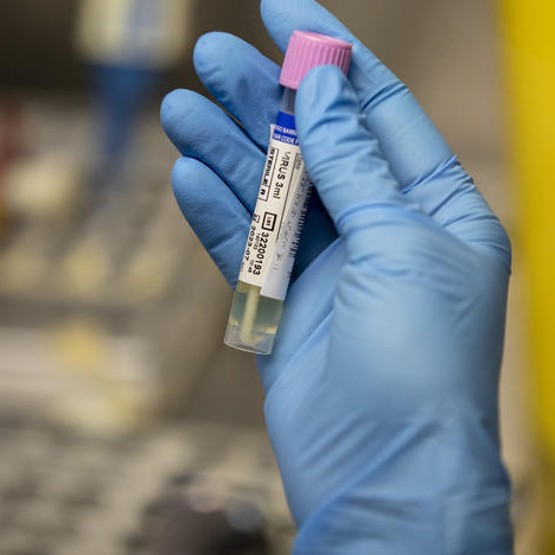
Let me know the depth of the test tube at pixel (278,204).
361 mm
What's the camera depth reading for the surface at (351,139)?
356 mm
how far the test tube at pixel (278,204) from the white label at pixel (278,214)
3 mm
